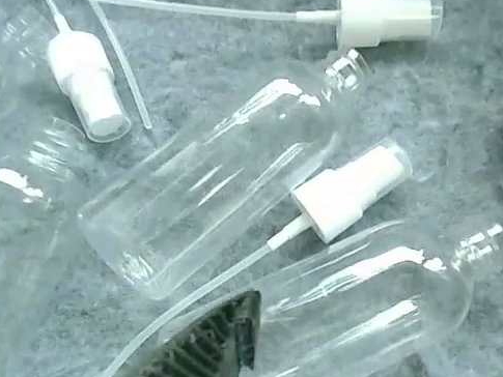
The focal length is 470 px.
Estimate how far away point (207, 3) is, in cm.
21.3
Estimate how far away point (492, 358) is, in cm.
16.1
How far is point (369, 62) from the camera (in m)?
0.20
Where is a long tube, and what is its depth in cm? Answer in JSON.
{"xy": [144, 113], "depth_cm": 19.7}
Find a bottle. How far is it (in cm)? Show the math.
Position in the image: (183, 205)
Edge pixels: (108, 263), (365, 69)
Size in pixels = √((365 − 108)² + (263 − 69)²) = 322 px
True size ≈ 12.9 cm
Distance from the camera = focal length × true size ÷ size in pixels = 470 × 12.9 ÷ 322 = 18.8 cm
